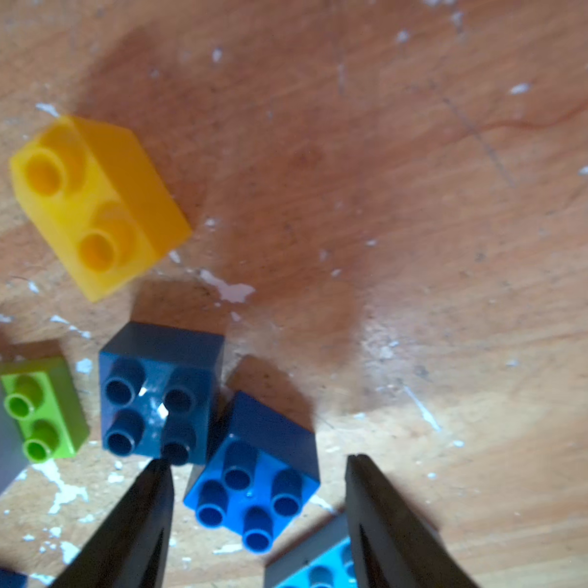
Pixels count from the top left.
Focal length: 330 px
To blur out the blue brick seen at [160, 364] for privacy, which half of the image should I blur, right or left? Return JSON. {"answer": "left"}
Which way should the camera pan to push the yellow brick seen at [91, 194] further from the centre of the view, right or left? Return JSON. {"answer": "right"}
